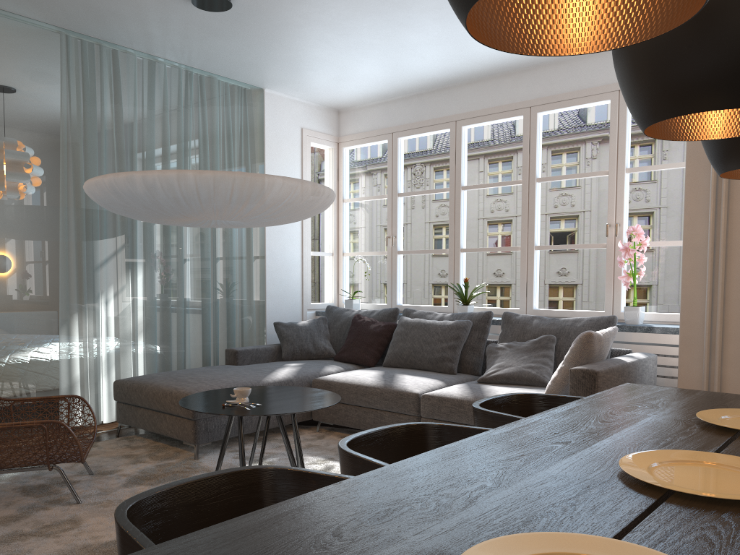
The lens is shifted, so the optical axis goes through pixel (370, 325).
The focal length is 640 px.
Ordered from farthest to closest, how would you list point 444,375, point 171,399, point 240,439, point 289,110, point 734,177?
point 289,110
point 444,375
point 171,399
point 240,439
point 734,177

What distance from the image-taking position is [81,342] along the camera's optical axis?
14.7 ft

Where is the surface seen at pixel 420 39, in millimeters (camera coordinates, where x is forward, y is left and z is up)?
(4466, -351, 2000)

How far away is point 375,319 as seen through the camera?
5.33 metres

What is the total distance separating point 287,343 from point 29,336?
1927mm

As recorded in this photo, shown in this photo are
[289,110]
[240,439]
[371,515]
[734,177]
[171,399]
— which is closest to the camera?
[371,515]

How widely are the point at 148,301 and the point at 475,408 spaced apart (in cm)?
341

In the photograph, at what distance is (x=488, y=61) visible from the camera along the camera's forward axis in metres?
4.91

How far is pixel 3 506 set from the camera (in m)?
3.08

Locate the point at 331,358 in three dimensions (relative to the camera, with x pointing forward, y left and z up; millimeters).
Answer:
(5509, 333, -287)

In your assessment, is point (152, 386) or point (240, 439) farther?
point (152, 386)

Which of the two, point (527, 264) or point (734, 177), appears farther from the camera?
point (527, 264)

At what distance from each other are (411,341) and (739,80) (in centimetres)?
377

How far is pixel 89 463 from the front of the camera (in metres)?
3.80

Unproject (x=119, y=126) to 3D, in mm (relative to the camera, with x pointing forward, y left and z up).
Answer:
(4624, 1812, 1443)

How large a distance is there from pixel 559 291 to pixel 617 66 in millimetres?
61253

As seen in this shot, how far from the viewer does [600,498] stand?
4.05 ft

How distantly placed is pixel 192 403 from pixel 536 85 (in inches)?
142

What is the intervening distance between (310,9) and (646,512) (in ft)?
12.3

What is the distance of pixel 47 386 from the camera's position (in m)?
4.32

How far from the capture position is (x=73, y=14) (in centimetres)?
407

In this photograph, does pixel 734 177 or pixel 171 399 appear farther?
pixel 171 399

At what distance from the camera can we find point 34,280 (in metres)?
4.22
